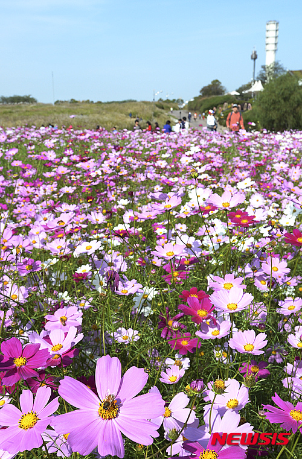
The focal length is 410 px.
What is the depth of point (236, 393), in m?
0.331
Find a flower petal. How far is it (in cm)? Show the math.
Location: (107, 376)
Opposite edges: (102, 398), (109, 355)
Size in the image = √((109 - 102)² + (398 - 355)²) = 44 px
True size ≈ 3.2 cm
Distance from the camera = focal length × true size / size in the image = 410 × 3.2 / 44 = 29.8 cm
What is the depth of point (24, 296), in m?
0.406
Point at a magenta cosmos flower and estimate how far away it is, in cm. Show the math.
Location: (109, 409)
Opposite edges: (55, 427), (157, 394)
Size in the image = √((157 - 55)² + (427 - 394)²) = 107 px
True size ≈ 7.8 cm
Distance from the camera = focal length × true size / size in the image = 410 × 7.8 / 107 = 29.9 cm
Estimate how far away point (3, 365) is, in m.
0.311
